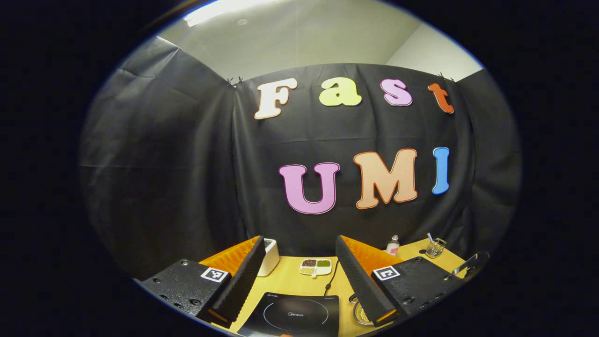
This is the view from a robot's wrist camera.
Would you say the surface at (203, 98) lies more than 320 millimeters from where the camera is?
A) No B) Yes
B) Yes
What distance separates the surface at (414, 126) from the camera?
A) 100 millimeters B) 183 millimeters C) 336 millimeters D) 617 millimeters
D) 617 millimeters
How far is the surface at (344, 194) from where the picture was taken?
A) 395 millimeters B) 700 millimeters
B) 700 millimeters
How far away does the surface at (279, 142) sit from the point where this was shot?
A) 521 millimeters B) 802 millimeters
B) 802 millimeters
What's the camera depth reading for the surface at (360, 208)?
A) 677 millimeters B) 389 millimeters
A) 677 millimeters
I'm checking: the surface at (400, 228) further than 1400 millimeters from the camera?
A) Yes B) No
B) No
